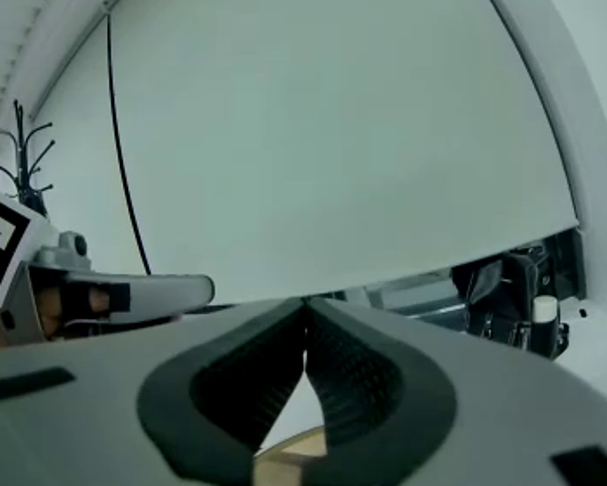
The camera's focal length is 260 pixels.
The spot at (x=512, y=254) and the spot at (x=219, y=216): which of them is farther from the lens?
The spot at (x=219, y=216), it's more distant.
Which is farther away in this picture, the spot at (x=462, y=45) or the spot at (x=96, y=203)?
The spot at (x=96, y=203), by depth.
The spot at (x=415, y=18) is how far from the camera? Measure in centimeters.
Somewhere near 54.4 centimetres.
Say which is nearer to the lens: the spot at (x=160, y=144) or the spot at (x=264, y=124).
The spot at (x=264, y=124), it seems.
